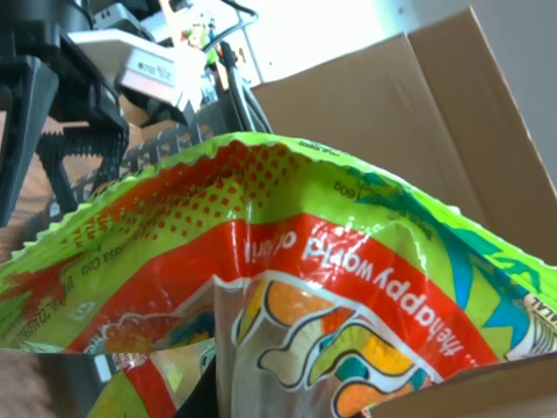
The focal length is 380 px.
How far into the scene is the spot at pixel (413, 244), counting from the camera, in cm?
7.6 cm, roughly.
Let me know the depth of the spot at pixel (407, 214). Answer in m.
0.077 m or so.
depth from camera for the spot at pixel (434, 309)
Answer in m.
Estimated at 0.076 m.
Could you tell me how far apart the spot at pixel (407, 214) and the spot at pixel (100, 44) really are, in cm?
Looks like 21.4 cm.
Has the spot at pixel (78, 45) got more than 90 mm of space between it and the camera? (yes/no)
Yes.
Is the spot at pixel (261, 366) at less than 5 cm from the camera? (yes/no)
No.
